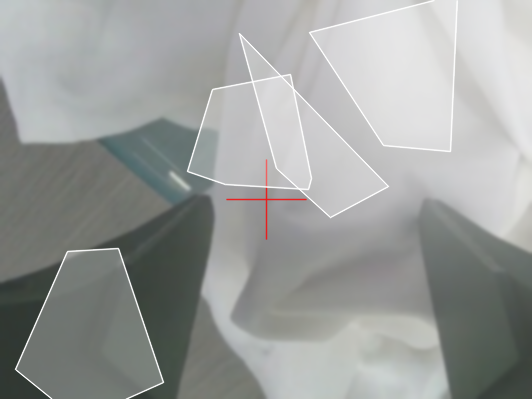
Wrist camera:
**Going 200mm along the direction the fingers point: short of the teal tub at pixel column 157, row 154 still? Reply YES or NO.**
NO.

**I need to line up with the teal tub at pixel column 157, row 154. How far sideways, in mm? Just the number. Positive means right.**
-90

